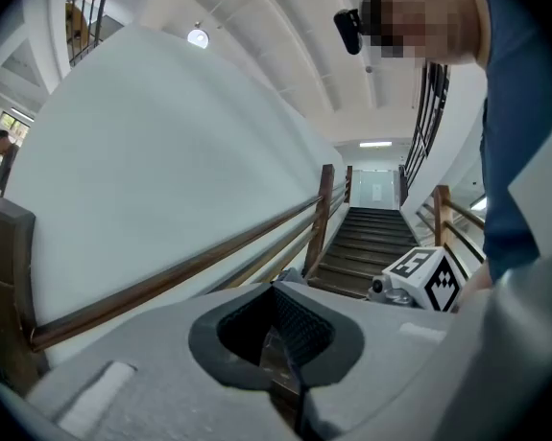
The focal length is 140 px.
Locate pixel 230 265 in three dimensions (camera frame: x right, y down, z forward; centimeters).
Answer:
(-23.3, 23.3, 72.1)

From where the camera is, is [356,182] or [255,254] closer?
[255,254]

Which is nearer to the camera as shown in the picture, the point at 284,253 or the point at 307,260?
the point at 284,253

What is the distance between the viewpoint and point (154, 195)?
42.1 cm

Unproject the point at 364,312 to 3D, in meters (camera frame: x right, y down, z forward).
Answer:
(0.046, 0.049, 0.063)

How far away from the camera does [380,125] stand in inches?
142.98

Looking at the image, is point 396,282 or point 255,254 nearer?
point 396,282

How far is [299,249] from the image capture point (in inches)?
49.80

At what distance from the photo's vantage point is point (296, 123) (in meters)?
1.238

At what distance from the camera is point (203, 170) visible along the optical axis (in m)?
0.570

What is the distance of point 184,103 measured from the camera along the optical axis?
436 millimetres

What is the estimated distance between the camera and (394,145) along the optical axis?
3845 millimetres

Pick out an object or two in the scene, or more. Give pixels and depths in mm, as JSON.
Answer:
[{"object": "brown rail", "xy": [191, 269], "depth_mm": 495}]

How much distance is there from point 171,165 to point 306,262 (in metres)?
1.570

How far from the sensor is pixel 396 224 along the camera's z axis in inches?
90.26

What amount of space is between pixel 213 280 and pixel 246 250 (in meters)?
0.242

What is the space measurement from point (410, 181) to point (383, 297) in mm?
4276

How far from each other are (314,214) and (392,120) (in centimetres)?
501.2
